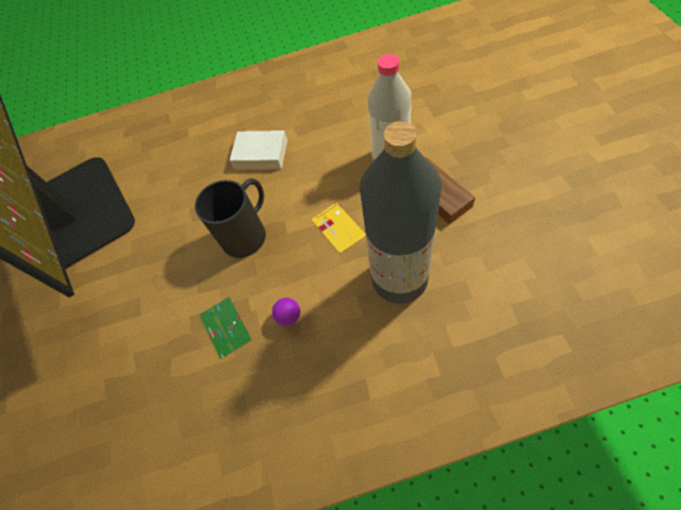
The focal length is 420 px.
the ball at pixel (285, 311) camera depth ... 613 mm
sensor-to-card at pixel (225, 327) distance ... 656 mm
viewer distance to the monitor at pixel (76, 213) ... 793 mm
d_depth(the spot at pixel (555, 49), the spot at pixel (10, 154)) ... 213 mm
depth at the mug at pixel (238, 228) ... 646 mm
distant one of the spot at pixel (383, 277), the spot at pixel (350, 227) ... the spot at pixel (350, 227)
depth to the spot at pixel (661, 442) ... 1257 mm
